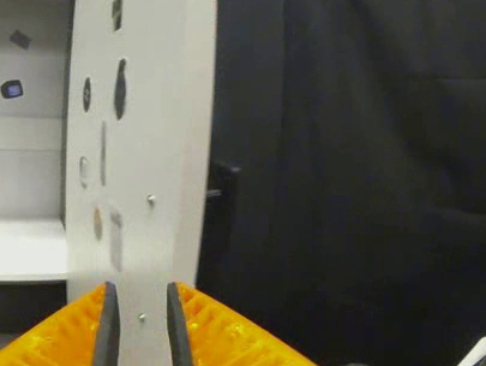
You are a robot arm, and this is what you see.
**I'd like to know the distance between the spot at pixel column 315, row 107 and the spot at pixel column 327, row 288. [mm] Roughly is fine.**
approx. 667 millimetres

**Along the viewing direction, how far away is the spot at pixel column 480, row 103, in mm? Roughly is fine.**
approx. 849 millimetres

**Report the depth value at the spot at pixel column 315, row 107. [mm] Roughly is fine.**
approx. 1238 millimetres

